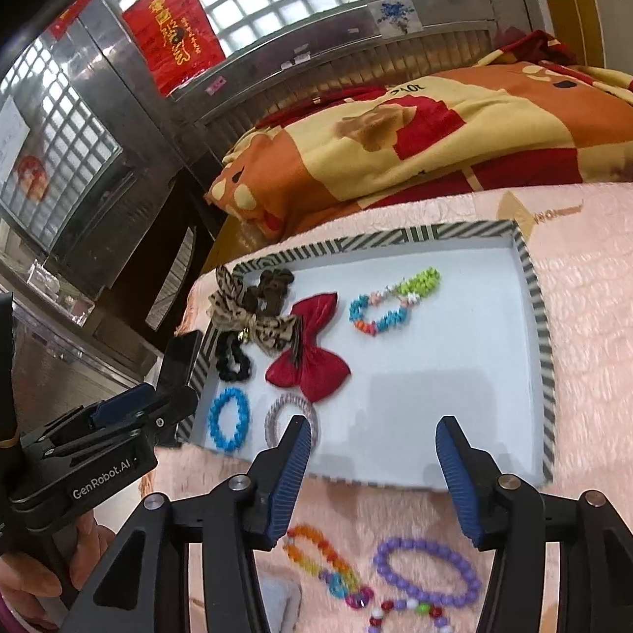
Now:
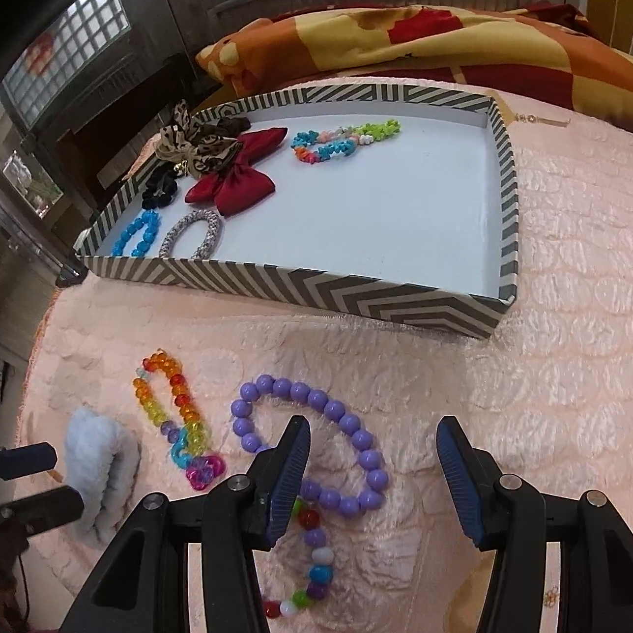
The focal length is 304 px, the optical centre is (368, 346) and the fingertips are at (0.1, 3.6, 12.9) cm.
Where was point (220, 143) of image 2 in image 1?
[280, 323]
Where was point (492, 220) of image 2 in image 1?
[535, 382]
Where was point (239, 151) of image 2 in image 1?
[301, 329]
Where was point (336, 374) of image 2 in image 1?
[443, 529]
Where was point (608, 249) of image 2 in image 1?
[630, 359]
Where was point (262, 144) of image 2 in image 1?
[321, 317]
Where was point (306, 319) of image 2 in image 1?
[413, 498]
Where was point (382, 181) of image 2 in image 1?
[441, 352]
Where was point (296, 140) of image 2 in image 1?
[352, 312]
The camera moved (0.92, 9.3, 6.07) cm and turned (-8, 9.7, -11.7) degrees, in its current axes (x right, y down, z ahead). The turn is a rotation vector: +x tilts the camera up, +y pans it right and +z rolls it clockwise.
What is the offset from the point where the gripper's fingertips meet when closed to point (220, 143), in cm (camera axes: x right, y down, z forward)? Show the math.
In image 1: (280, 323)
Lens distortion: too large to triangulate
Depth ≈ 19.5 cm
Right of the camera ≈ -12.8 cm
Down from the camera ≈ -17.5 cm
Offset = (right, down, depth) - fingertips = (-12.8, -17.5, 19.5) - (0.1, 3.6, 12.9) = (-12.9, -21.1, 6.6) cm
Is that point where the fingertips would close? no
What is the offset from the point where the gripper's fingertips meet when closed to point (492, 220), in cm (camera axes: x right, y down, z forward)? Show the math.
In image 1: (535, 382)
Lens distortion: too large to triangulate
Depth ≈ 15.9 cm
Right of the camera ≈ 7.4 cm
Down from the camera ≈ -7.5 cm
Offset = (right, down, depth) - fingertips = (7.4, -7.5, 15.9) - (0.1, 3.6, 12.9) = (7.3, -11.1, 3.0) cm
Is that point where the fingertips would close? no
